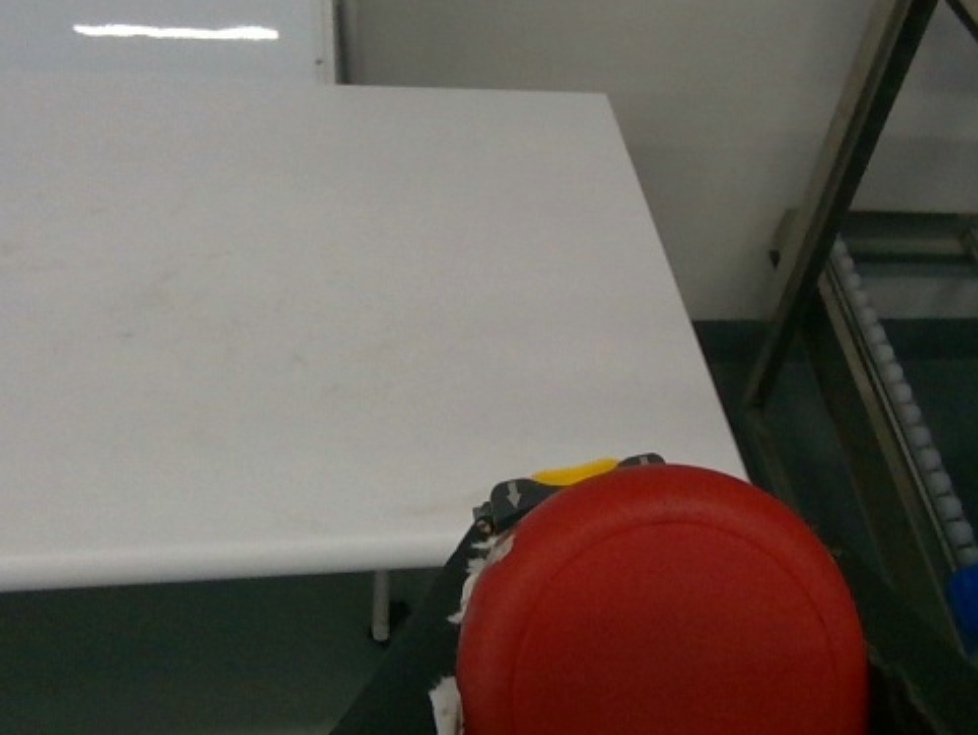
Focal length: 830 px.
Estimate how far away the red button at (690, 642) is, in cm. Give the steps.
True size: about 3.5 cm
Edges: (459, 642), (863, 642)
Size in pixels = 863 - 459 = 404 px
Depth = focal length * true size / size in pixels = 830 * 3.5 / 404 = 7.2 cm
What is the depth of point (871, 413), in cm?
113.1
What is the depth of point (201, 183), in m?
0.61
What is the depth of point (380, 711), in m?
0.07
